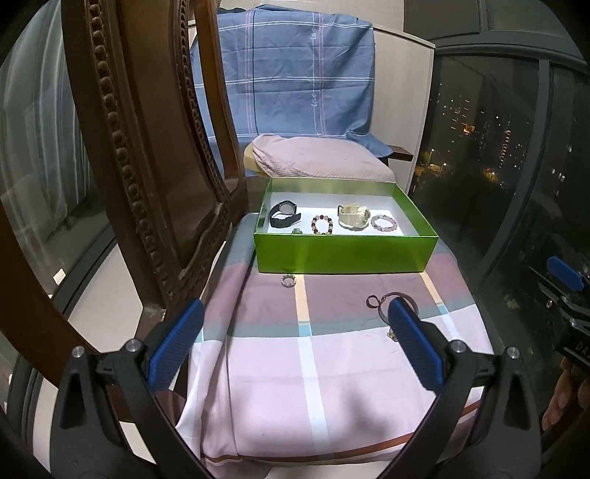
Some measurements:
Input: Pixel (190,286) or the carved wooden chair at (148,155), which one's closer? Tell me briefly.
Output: The carved wooden chair at (148,155), it seems.
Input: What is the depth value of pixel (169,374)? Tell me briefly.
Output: About 6.5cm from the camera.
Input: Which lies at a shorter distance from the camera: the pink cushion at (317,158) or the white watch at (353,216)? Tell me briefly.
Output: The closer one is the white watch.
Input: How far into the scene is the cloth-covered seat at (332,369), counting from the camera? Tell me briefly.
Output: About 21.6cm from the camera.
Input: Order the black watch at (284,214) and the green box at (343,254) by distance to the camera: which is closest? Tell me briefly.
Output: Closer: the green box
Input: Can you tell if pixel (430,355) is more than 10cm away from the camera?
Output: no
